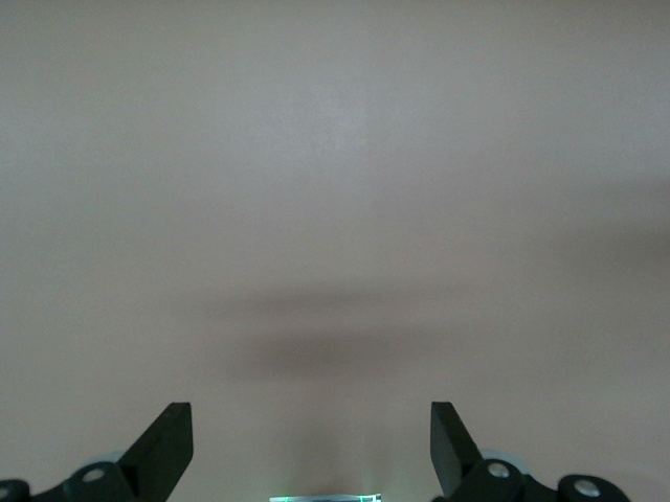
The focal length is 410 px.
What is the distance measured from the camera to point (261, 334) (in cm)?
65.9

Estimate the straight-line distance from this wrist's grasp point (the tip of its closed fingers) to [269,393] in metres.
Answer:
0.550

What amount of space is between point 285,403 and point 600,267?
1.845 ft

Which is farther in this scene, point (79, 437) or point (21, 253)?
point (79, 437)

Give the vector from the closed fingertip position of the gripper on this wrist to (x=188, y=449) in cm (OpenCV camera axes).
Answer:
(-4.7, 1.2, -1.0)

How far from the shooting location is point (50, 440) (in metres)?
0.685

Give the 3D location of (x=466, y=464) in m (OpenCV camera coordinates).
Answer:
(0.036, 0.060, 0.114)

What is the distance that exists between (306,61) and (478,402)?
2.015ft

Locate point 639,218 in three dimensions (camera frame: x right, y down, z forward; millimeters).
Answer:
(477, -60, 638)

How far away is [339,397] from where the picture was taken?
2.233ft

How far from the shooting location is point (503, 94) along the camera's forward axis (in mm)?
604

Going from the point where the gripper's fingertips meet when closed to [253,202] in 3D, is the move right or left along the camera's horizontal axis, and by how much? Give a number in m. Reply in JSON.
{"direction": "left", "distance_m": 0.119}

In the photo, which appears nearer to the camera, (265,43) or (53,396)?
(265,43)

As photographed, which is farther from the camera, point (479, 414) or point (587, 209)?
point (479, 414)

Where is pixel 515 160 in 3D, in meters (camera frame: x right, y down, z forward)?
(0.273, -0.146, 0.621)

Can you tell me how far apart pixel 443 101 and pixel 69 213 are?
1.960 feet

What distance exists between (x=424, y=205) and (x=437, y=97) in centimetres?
16.1

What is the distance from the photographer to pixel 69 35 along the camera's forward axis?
0.582 meters

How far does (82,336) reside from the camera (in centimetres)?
65.6

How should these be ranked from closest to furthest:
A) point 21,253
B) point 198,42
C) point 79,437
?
point 198,42, point 21,253, point 79,437

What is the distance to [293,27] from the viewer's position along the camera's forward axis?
585 millimetres

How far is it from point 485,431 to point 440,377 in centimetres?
13.2

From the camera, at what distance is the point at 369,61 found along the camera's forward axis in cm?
59.4

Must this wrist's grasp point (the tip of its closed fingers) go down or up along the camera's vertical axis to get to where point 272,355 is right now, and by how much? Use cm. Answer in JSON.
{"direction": "down", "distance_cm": 10.1}

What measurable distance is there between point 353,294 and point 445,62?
1.237 feet

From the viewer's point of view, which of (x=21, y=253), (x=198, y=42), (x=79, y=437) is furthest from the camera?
(x=79, y=437)

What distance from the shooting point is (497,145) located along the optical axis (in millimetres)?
617
